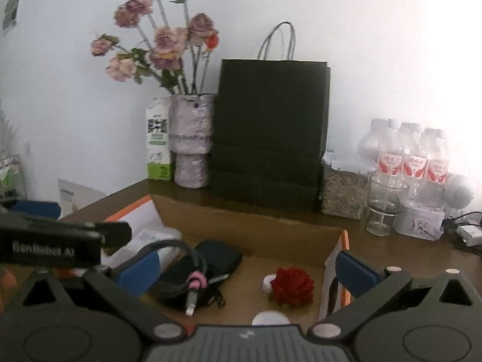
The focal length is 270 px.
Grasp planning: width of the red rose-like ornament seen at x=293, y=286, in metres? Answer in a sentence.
In reality, the red rose-like ornament seen at x=293, y=286 is 0.056 metres wide.

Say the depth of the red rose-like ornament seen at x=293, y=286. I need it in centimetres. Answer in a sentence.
Looking through the camera, the red rose-like ornament seen at x=293, y=286 is about 31.8 centimetres away.

